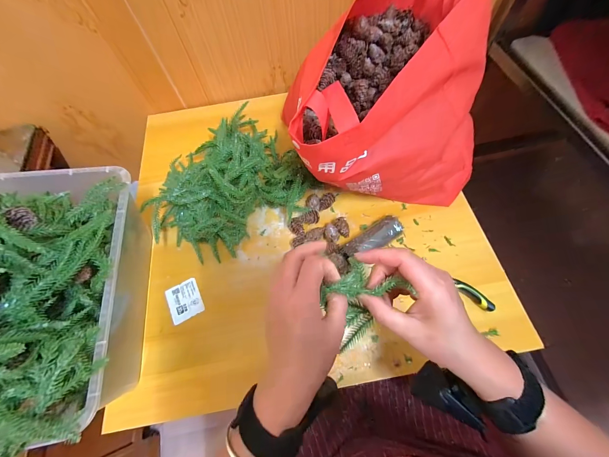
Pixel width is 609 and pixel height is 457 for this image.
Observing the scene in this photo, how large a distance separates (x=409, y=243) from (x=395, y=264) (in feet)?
0.748

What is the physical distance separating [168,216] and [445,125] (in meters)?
0.463

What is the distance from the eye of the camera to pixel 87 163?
70.1cm

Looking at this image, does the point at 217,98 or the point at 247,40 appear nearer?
the point at 247,40

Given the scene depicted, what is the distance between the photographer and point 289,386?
0.673 feet

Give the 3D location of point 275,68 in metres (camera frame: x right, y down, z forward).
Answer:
(-0.064, -0.353, 0.566)

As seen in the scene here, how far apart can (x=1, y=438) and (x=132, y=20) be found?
58.6 cm

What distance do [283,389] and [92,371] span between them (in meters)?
0.180

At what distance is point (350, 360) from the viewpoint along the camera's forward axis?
35.4 centimetres

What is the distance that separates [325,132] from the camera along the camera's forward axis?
302 millimetres

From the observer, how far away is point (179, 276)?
421 millimetres

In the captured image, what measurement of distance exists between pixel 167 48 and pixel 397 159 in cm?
48.8

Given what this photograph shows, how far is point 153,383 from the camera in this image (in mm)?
356

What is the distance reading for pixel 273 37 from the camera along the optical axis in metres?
0.511

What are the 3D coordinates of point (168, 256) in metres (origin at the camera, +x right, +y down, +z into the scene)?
(-0.230, 0.048, 0.434)

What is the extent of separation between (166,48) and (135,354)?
545 mm

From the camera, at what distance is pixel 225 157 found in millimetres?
456

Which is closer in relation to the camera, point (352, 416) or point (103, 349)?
point (103, 349)

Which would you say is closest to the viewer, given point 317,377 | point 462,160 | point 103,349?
point 317,377

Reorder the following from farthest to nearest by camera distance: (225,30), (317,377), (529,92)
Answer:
(529,92), (225,30), (317,377)

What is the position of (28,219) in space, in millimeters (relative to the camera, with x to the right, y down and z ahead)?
(-289, -9, 269)

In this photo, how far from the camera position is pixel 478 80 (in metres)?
0.368
